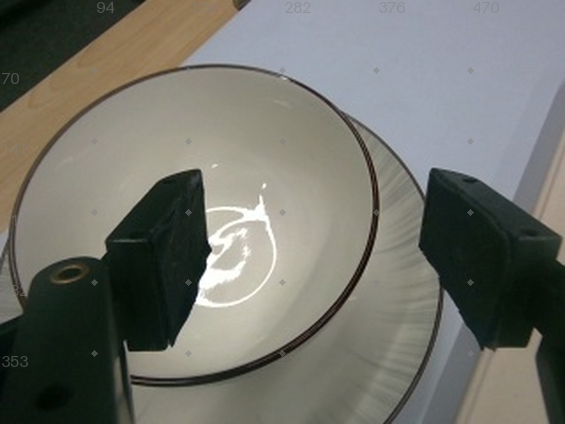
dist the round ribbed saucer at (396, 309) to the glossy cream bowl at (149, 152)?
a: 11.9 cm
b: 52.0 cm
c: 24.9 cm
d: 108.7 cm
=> a
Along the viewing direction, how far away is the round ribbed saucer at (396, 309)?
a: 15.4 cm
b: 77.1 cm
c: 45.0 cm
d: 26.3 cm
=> a
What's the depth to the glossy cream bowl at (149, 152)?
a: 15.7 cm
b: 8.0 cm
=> a
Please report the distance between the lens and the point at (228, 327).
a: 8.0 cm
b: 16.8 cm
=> b
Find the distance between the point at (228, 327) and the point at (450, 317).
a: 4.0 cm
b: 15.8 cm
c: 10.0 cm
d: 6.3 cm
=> c
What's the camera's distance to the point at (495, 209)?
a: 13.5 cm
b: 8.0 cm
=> b
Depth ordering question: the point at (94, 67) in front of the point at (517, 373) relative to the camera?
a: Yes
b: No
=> b
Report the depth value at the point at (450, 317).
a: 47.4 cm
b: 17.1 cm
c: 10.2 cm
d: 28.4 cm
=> b
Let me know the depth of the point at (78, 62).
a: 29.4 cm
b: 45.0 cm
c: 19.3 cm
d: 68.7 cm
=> a
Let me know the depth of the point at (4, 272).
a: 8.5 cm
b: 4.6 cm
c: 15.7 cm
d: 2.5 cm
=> c
